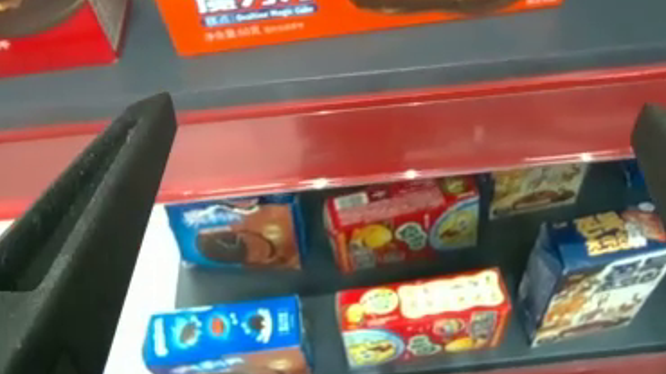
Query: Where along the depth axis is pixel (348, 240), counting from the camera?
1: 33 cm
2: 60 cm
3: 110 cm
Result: 2
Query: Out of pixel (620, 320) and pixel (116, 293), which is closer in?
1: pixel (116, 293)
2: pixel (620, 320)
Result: 1
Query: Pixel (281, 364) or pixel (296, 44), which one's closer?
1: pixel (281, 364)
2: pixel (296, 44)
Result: 2
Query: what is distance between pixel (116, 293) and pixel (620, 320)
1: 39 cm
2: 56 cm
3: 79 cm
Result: 2
